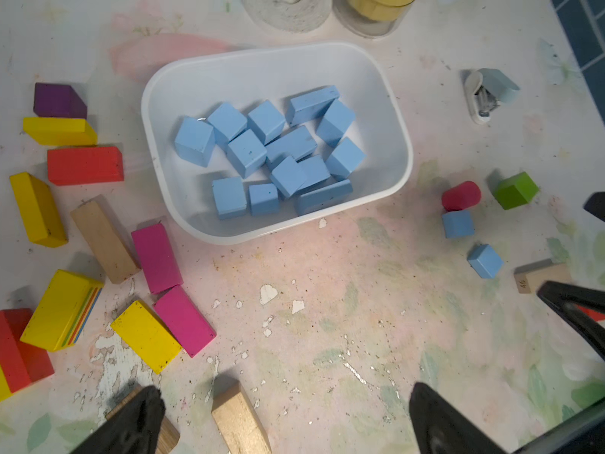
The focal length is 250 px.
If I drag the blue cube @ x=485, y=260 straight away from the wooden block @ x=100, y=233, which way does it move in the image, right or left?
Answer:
right
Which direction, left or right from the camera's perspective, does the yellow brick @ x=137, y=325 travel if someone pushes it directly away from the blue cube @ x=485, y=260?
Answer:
left
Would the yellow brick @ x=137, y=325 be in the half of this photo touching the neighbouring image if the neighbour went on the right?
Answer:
no
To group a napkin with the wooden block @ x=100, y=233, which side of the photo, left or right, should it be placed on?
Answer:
left
